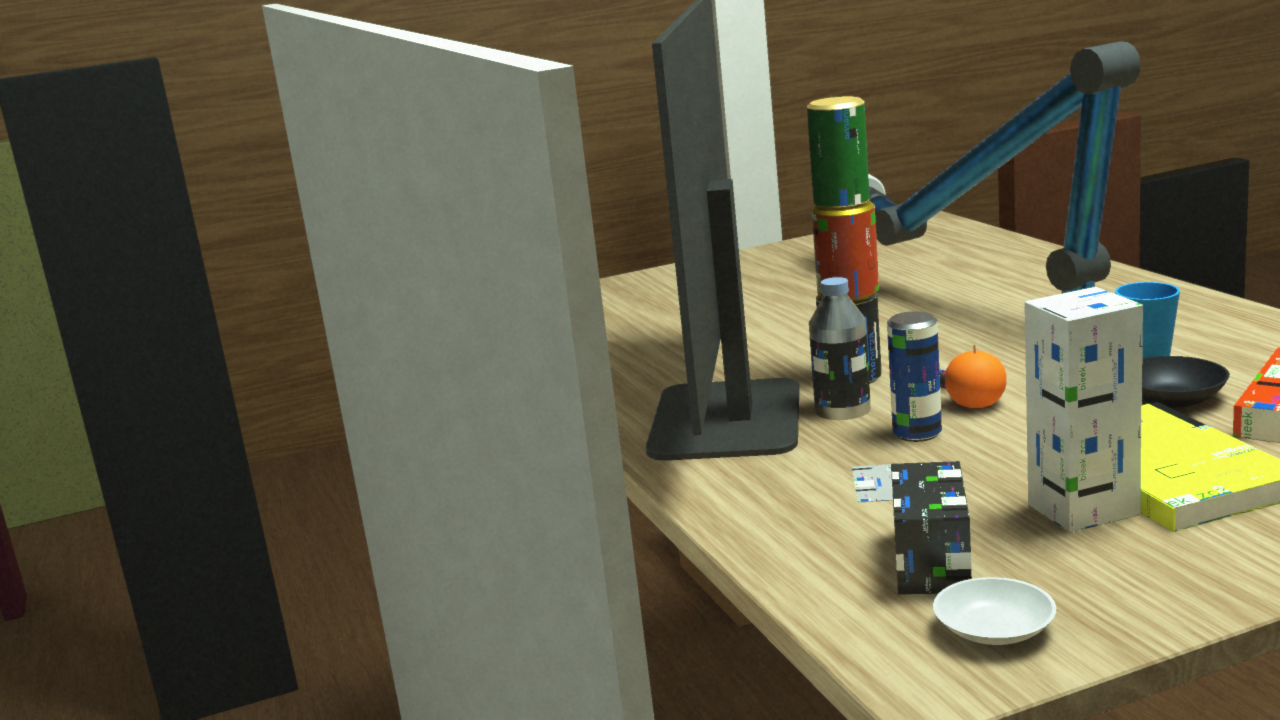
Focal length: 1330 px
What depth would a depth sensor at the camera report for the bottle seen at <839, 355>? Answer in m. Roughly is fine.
1.5 metres.
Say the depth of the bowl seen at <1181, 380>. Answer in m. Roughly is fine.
1.5 metres.
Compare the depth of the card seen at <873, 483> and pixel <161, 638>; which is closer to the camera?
The card seen at <873, 483>.
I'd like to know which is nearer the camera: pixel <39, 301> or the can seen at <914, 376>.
The can seen at <914, 376>.
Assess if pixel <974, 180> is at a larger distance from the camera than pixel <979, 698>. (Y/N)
Y.
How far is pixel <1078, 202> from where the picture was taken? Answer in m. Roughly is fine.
1.6 metres.
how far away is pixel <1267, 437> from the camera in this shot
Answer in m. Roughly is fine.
1.3 metres.
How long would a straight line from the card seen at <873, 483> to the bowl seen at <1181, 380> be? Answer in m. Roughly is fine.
0.4 metres.
